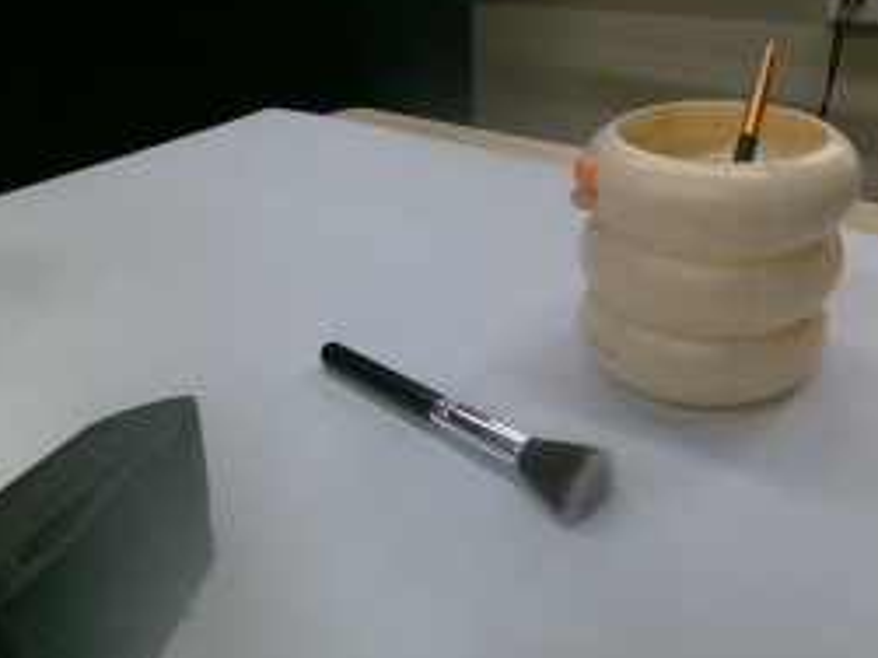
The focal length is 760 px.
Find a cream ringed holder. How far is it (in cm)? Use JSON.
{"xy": [715, 253], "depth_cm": 26.1}
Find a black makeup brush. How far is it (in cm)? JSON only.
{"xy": [466, 428], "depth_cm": 28.6}
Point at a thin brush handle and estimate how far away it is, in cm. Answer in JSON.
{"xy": [753, 99], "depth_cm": 30.7}
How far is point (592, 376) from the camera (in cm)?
32.7
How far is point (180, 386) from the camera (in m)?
0.34
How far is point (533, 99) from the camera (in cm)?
179.0
